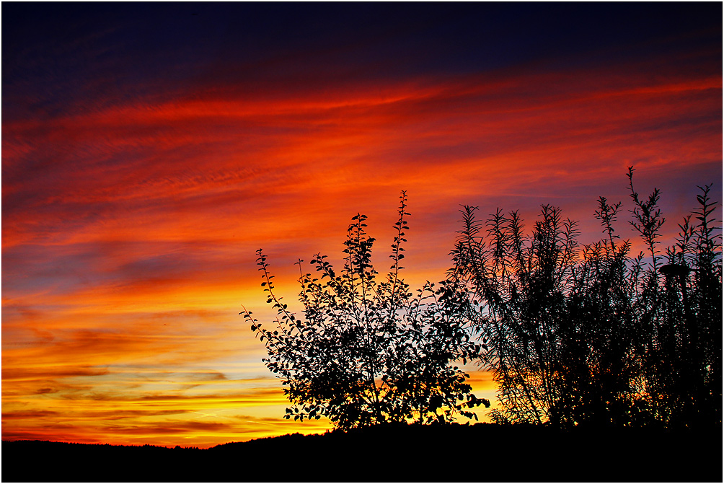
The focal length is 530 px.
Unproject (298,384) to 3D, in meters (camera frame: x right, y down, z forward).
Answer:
(-1.35, 3.05, 11.28)

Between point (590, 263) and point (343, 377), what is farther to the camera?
point (590, 263)

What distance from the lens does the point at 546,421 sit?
12273 millimetres

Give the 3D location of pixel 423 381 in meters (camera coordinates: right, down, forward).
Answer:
(1.24, 2.81, 10.62)

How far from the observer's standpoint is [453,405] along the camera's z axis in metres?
10.7

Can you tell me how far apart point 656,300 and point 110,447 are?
13861 mm

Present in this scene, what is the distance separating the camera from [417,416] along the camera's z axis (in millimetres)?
10625

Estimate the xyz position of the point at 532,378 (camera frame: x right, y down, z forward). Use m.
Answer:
(3.92, 3.13, 12.13)

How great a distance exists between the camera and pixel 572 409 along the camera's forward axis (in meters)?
11.8

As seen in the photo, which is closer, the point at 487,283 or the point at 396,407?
the point at 396,407

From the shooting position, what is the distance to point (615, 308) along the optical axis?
41.2 feet

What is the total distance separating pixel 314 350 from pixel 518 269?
5218 millimetres

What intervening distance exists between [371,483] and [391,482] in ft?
1.21

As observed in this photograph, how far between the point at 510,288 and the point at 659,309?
140 inches

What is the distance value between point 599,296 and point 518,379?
285cm

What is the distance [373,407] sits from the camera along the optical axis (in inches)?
424

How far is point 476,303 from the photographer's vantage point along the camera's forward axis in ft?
40.1

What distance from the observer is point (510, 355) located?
39.9ft

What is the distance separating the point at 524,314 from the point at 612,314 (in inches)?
86.9

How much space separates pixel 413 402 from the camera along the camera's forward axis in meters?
10.6

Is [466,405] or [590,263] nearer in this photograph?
[466,405]
